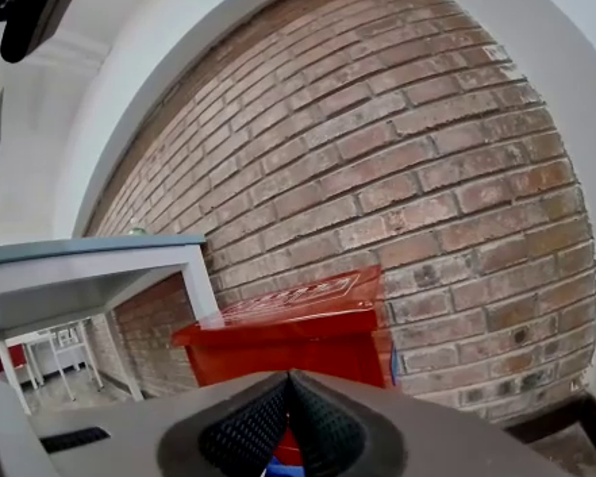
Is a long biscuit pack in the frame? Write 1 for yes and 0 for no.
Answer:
0
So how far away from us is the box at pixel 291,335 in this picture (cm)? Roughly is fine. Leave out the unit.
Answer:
20
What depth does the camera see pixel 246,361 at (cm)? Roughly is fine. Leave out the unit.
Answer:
24
